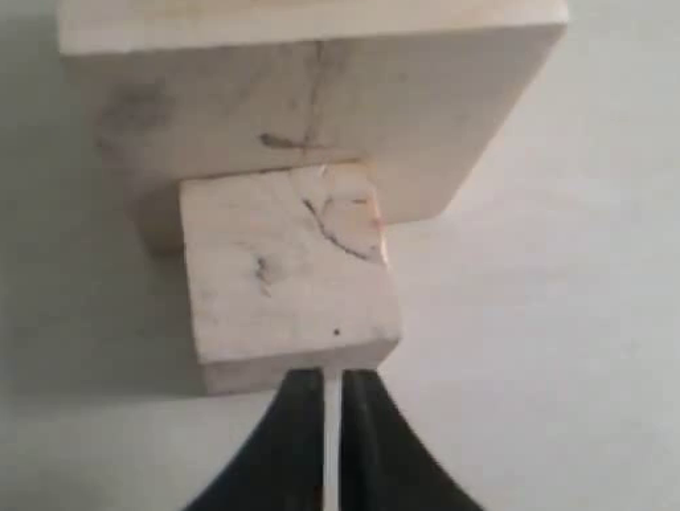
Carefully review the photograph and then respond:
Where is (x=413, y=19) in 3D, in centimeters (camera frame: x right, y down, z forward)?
(1.2, -3.7, 10.3)

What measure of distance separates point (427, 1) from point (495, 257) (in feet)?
0.285

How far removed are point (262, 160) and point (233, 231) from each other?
1.5 centimetres

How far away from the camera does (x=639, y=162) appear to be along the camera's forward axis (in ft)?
0.629

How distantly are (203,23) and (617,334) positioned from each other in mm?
131

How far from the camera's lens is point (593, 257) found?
0.179m

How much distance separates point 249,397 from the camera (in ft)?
0.510

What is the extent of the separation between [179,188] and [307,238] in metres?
0.028

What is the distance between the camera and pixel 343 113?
0.392 ft

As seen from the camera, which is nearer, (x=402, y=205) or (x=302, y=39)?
(x=302, y=39)

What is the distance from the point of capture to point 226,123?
11.6cm

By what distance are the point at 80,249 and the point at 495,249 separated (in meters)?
0.108

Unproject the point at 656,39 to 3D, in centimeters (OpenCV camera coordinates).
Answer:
(10.0, -6.9, 20.8)

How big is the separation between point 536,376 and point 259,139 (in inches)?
3.67

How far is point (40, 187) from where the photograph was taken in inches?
6.57

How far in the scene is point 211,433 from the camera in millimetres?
151

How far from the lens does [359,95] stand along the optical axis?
11.6cm

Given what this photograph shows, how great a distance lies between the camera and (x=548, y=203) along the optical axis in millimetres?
183

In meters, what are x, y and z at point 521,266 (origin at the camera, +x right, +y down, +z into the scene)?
(0.049, 0.003, 0.176)

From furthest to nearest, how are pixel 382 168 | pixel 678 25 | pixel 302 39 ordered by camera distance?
pixel 678 25, pixel 382 168, pixel 302 39

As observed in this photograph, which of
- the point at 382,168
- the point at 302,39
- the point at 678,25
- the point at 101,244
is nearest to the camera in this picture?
the point at 302,39

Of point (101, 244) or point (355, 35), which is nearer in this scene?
point (355, 35)

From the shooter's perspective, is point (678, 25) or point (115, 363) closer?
point (115, 363)
